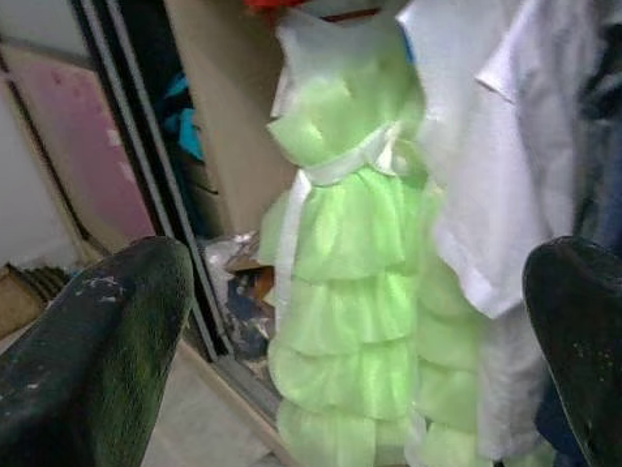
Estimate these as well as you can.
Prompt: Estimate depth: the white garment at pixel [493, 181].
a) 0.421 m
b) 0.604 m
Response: a) 0.421 m

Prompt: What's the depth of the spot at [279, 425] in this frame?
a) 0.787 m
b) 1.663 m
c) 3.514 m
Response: a) 0.787 m

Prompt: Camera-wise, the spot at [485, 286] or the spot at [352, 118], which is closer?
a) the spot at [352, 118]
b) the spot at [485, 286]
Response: b) the spot at [485, 286]

